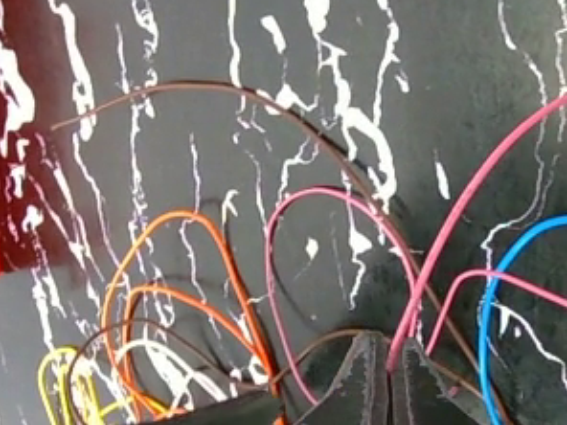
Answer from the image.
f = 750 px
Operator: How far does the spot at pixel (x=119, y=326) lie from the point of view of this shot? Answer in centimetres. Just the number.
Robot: 35.0
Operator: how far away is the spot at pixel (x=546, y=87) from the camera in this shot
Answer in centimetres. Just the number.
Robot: 17.1
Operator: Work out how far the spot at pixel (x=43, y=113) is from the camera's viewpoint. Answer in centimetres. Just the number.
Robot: 33.8
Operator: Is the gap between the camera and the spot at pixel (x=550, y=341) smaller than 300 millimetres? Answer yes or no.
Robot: Yes
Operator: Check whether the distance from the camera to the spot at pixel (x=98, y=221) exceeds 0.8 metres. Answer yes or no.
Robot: No
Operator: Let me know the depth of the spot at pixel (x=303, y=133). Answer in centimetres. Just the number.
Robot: 23.3
